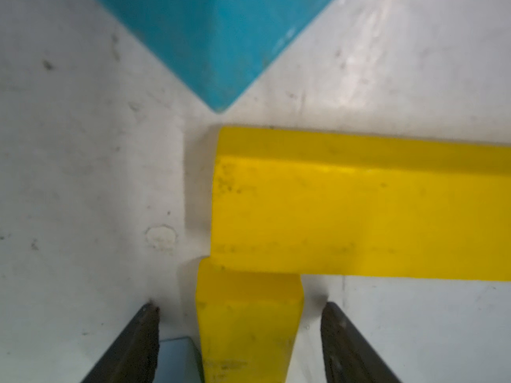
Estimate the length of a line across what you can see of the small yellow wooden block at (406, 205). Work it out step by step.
Physical span ≈ 3.0 cm
Opposite edges: (402, 276), (410, 140)
Span in the image = √((410 − 402)² + (276 − 140)²) = 136 px
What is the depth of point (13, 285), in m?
0.085
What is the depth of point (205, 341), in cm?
7.8
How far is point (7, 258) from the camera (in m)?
0.078
